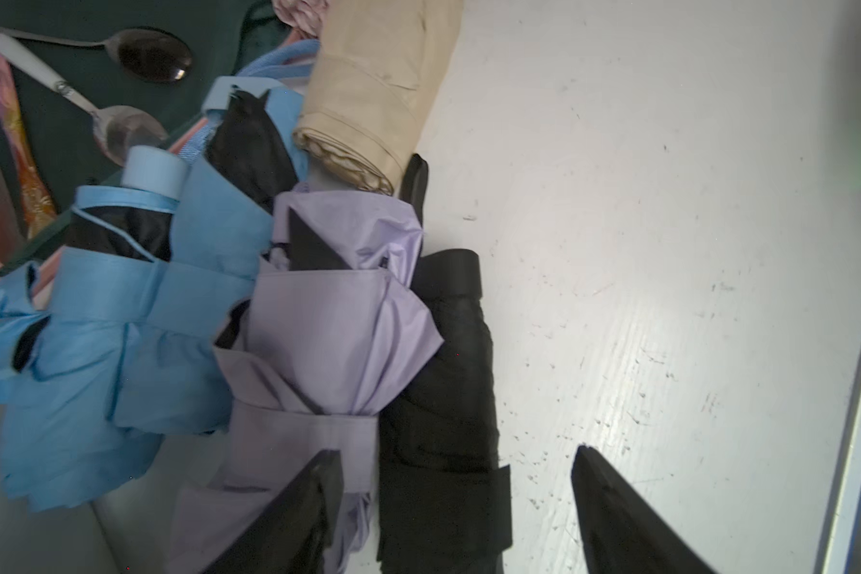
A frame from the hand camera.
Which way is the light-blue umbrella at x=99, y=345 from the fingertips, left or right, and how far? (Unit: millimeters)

left 172 millimeters

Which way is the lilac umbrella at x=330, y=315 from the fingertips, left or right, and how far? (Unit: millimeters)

left 54 millimeters

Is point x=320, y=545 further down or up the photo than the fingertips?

down

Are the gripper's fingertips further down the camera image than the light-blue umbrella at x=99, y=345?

yes

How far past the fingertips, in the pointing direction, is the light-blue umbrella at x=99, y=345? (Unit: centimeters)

6.3 centimeters

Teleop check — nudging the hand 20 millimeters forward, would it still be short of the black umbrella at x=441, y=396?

yes

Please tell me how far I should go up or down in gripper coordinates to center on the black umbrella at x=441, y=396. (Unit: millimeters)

down 21 millimeters

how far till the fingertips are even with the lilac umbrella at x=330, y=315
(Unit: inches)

2.2 inches

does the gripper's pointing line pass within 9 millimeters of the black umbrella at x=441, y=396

no

